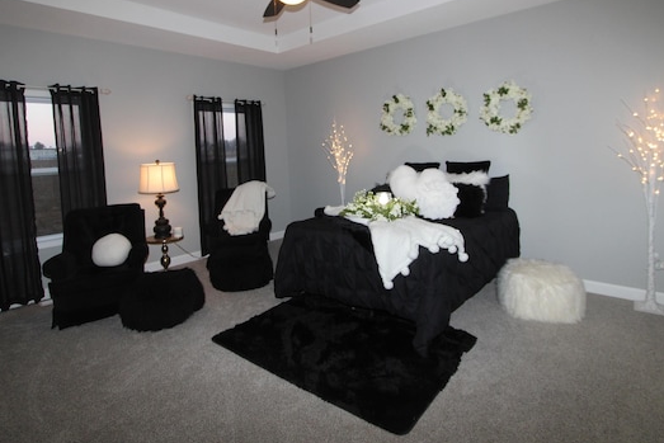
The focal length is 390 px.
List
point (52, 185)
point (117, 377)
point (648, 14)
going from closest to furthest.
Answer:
point (117, 377)
point (648, 14)
point (52, 185)

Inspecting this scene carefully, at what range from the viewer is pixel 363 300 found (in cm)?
311

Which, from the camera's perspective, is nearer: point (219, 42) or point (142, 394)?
point (142, 394)

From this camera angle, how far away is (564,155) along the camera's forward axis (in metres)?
3.85

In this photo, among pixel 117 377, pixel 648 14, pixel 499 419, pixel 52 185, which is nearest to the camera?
pixel 499 419

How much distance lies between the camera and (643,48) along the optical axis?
3.32 meters

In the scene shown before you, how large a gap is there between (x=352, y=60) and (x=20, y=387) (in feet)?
16.3

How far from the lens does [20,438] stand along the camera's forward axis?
2.07 meters

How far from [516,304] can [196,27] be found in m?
4.33

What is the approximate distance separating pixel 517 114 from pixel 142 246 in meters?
4.02

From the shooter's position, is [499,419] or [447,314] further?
[447,314]

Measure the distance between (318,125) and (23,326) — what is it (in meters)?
4.34

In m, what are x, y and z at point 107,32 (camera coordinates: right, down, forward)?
(-2.40, -2.02, 3.99)

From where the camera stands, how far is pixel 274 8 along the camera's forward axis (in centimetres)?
303

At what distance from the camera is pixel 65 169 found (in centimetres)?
406

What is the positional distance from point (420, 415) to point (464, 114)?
11.0 ft

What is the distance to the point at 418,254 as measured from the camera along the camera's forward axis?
2803 mm

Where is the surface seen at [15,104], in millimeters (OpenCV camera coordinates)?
(-3063, -1135, 3638)

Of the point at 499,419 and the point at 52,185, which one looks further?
the point at 52,185

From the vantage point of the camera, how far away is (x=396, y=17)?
392cm

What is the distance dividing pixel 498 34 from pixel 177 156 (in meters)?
4.12

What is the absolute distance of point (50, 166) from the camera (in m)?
4.01

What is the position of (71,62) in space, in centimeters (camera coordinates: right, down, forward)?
(-281, -172, 405)
